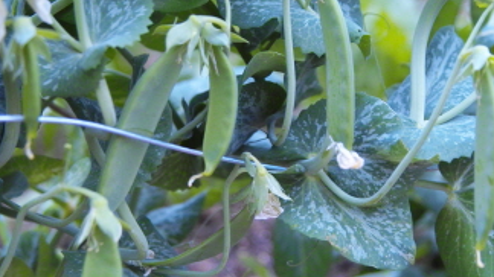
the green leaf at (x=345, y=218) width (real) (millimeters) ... 56
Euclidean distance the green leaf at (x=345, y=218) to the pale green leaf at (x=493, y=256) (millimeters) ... 70
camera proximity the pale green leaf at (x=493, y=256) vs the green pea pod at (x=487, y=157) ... green pea pod
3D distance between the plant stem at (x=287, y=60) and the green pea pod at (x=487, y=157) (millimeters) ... 90
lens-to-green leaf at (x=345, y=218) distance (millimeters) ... 399
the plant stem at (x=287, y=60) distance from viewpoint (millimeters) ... 388
